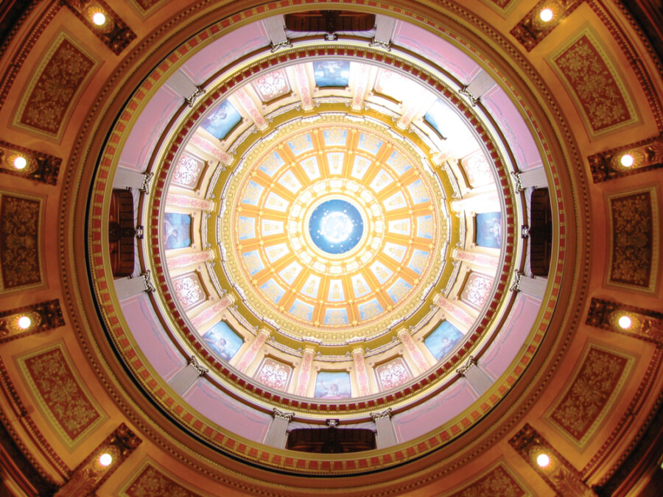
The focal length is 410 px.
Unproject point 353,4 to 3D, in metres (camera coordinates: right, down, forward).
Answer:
(0.59, -6.61, 10.99)

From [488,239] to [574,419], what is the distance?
309 inches

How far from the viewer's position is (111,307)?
12.2 m

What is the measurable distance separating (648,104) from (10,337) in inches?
649

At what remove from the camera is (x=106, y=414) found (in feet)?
38.3

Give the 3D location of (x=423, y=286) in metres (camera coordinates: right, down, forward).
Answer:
(4.95, 2.03, 21.95)

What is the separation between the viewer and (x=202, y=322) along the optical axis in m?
18.3

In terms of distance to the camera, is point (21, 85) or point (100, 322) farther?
point (100, 322)

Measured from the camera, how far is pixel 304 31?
41.1 ft

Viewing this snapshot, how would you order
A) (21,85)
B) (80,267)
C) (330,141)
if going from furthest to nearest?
(330,141), (80,267), (21,85)

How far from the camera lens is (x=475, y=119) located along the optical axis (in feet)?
45.2

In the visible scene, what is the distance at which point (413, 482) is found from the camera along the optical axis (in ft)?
39.5

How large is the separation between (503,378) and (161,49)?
45.2 feet

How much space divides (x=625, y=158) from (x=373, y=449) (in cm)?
1135

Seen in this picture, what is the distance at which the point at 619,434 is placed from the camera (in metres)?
10.6

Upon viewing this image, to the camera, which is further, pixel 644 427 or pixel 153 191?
pixel 153 191

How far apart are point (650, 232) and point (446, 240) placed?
10.6 meters

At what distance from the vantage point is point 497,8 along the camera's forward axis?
9930 millimetres

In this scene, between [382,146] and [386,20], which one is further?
[382,146]

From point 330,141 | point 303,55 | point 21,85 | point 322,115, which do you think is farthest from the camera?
point 330,141

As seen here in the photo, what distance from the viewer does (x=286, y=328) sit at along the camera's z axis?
2238 cm

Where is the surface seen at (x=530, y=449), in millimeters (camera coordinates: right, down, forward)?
(5687, 5739, 11609)

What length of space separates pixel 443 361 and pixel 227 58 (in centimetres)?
1326
